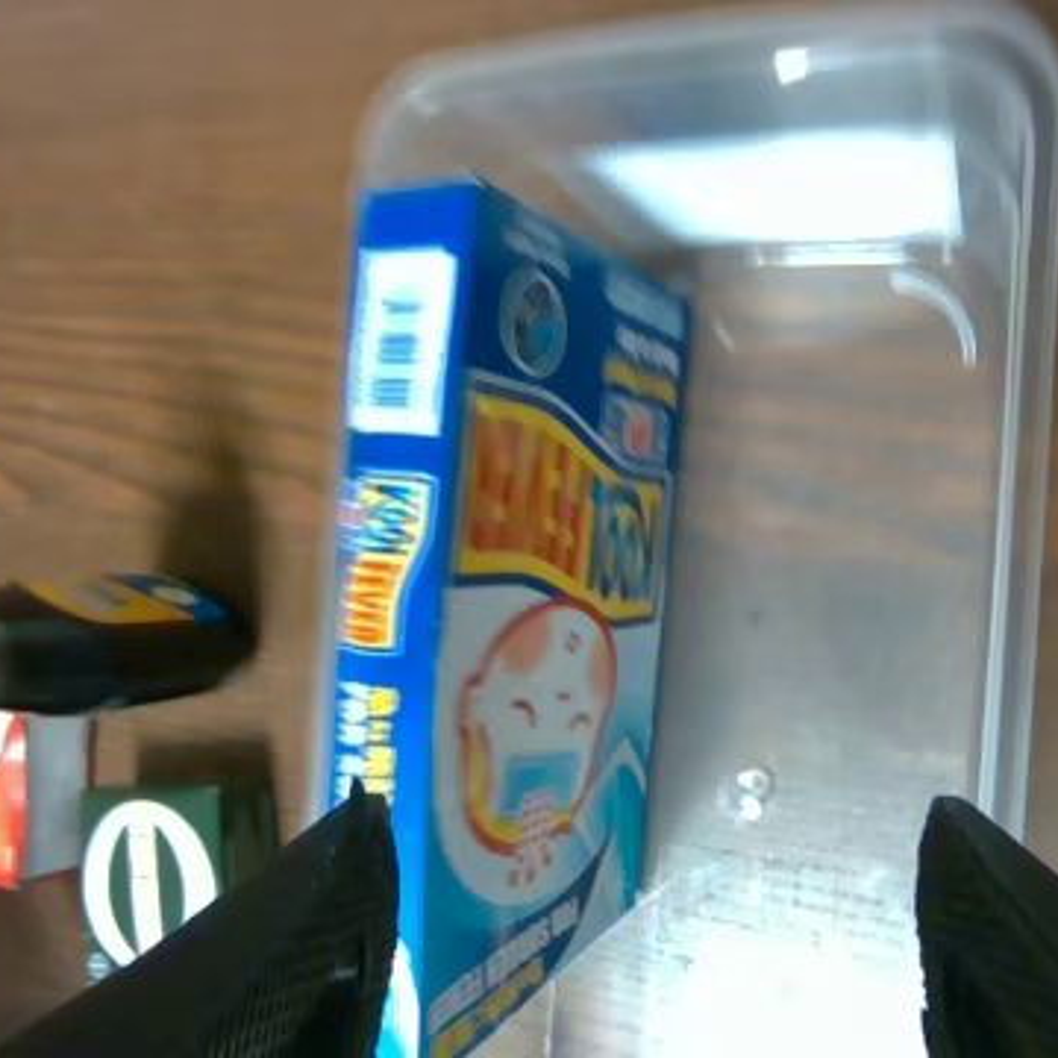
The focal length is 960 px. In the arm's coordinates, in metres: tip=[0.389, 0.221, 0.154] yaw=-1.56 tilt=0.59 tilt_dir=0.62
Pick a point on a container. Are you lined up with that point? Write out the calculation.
Container: pixel (803, 157)
Where the gripper would land: (886, 687)
Gap right in the image ≈ -0.008 m
Gap up in the image ≈ 0.115 m
Image right, in the arm's axes = (cos(yaw), sin(yaw)) = (cos(-1.56), sin(-1.56)) = (0.011, -1.000)
Image up, in the arm's axes = (-sin(yaw), cos(yaw)) = (1.000, 0.011)
Move = gap right · image right + gap up · image up = -0.008 · (0.011, -1.000) + 0.115 · (1.000, 0.011) = (0.115, 0.009) m
New position = tip + move = (0.389, 0.221) + (0.115, 0.009) = (0.504, 0.230) m
Distance to move = √(0.115² + 0.009²) = 0.115 m
Lined up (within 0.02 m)? 0.115 ≥ 0.02, so no
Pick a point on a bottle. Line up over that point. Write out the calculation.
Bottle: pixel (54, 648)
Where the gripper would land: (886, 687)
Gap right in the image ≈ -0.212 m
Gap up in the image ≈ 0.008 m
Image right, in the arm's axes = (cos(yaw), sin(yaw)) = (cos(-1.56), sin(-1.56)) = (0.011, -1.000)
Image up, in the arm's axes = (-sin(yaw), cos(yaw)) = (1.000, 0.011)
Move = gap right · image right + gap up · image up = -0.212 · (0.011, -1.000) + 0.008 · (1.000, 0.011) = (0.006, 0.212) m
New position = tip + move = (0.389, 0.221) + (0.006, 0.212) = (0.395, 0.433) m
Distance to move = √(0.006² + 0.212²) = 0.212 m
Lined up already (within 0.02 m)? 0.212 ≥ 0.02, so no
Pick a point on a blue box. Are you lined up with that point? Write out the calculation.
Blue box: pixel (518, 354)
Where the gripper would land: (886, 687)
Gap right in the image ≈ -0.059 m
Gap up in the image ≈ 0.073 m
Image right, in the arm's axes = (cos(yaw), sin(yaw)) = (cos(-1.56), sin(-1.56)) = (0.011, -1.000)
Image up, in the arm's axes = (-sin(yaw), cos(yaw)) = (1.000, 0.011)
Move = gap right · image right + gap up · image up = -0.059 · (0.011, -1.000) + 0.073 · (1.000, 0.011) = (0.072, 0.060) m
New position = tip + move = (0.389, 0.221) + (0.072, 0.060) = (0.461, 0.281) m
Distance to move = √(0.072² + 0.060²) = 0.094 m
Lined up (within 0.02 m)? 0.094 ≥ 0.02, so no
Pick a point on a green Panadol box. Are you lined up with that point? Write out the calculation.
Green Panadol box: pixel (177, 839)
Where the gripper would land: (886, 687)
Gap right in the image ≈ -0.215 m
Gap up in the image ≈ -0.056 m
Image right, in the arm's axes = (cos(yaw), sin(yaw)) = (cos(-1.56), sin(-1.56)) = (0.011, -1.000)
Image up, in the arm's axes = (-sin(yaw), cos(yaw)) = (1.000, 0.011)
Move = gap right · image right + gap up · image up = -0.215 · (0.011, -1.000) + (-0.056) · (1.000, 0.011) = (-0.058, 0.214) m
New position = tip + move = (0.389, 0.221) + (-0.058, 0.214) = (0.331, 0.435) m
Distance to move = √((-0.058)² + 0.214²) = 0.222 m
Lined up (within 0.02 m)? 0.222 ≥ 0.02, so no
